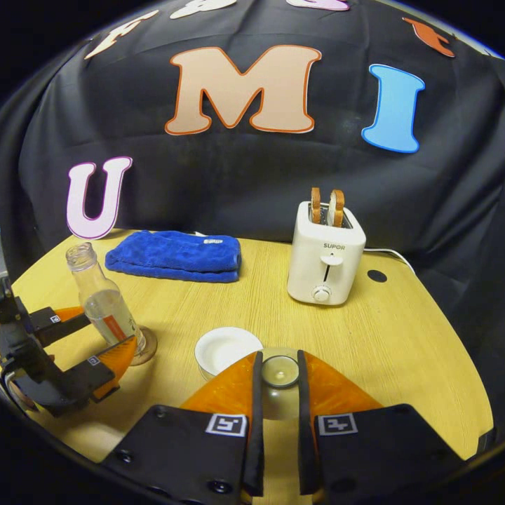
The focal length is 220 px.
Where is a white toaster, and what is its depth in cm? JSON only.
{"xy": [327, 246], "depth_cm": 35.9}
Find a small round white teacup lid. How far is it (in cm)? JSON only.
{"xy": [228, 342], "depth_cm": 27.5}
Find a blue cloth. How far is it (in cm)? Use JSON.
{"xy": [165, 254], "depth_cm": 48.4}
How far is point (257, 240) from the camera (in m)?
0.666
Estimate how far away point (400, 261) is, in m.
0.638
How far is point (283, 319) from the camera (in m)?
0.392
